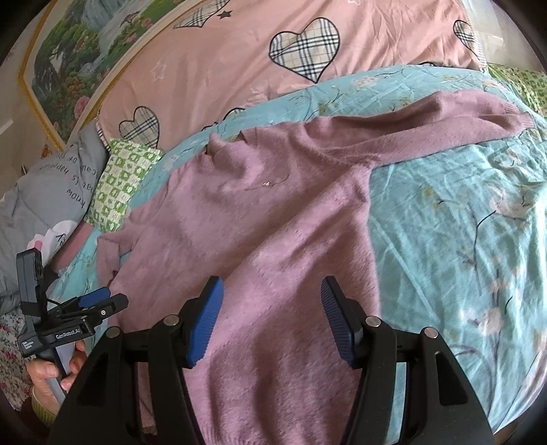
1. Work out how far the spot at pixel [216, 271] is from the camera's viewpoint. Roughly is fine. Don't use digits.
Two hundred fifty-eight millimetres.
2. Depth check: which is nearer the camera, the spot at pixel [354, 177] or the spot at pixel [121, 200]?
The spot at pixel [354, 177].
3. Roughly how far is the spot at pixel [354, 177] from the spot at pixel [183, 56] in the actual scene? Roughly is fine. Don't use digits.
Five hundred eighty-three millimetres.
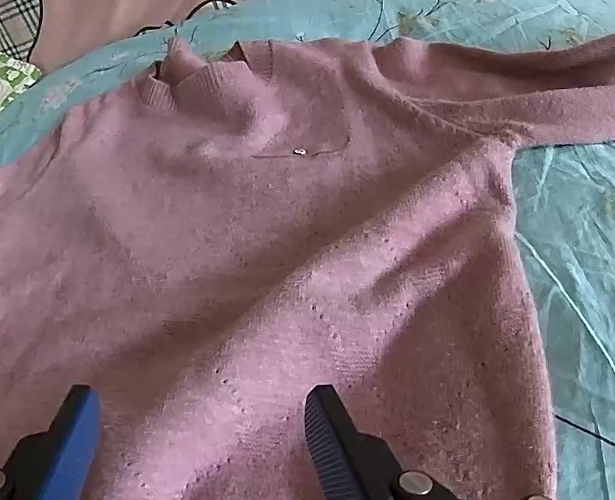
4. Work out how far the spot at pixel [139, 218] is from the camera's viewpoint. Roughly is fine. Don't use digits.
Three hundred thirty-three millimetres.
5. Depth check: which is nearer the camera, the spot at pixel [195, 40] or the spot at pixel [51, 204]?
The spot at pixel [51, 204].
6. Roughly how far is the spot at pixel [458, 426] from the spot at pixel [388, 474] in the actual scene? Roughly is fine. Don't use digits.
One hundred seven millimetres.
